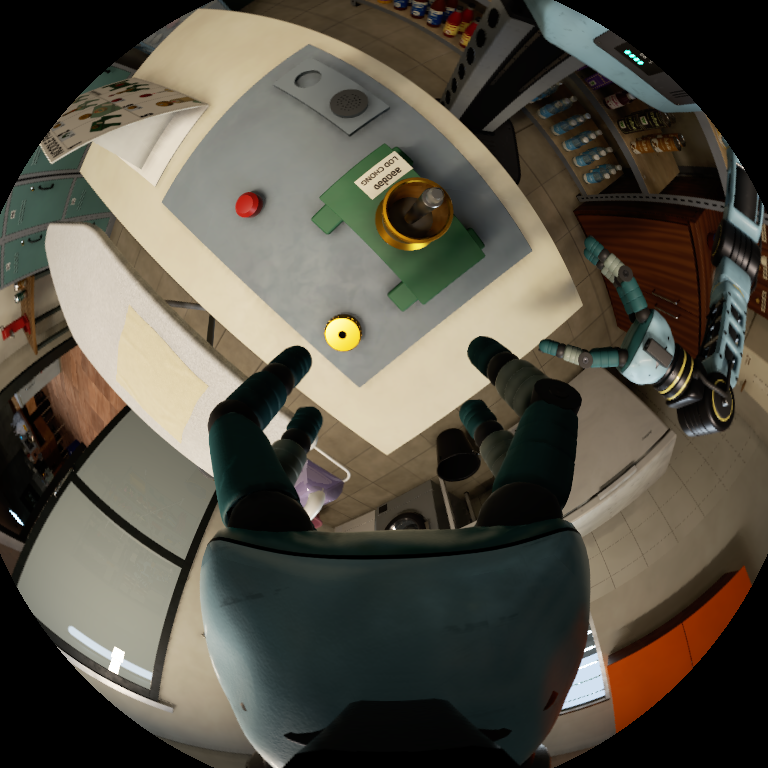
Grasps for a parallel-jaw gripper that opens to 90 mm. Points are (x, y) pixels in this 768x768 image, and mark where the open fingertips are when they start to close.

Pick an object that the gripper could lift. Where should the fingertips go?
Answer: [[321, 321], [366, 339]]

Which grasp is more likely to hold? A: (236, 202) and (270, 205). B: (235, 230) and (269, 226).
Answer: A

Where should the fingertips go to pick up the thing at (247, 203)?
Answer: [[246, 224], [258, 188]]

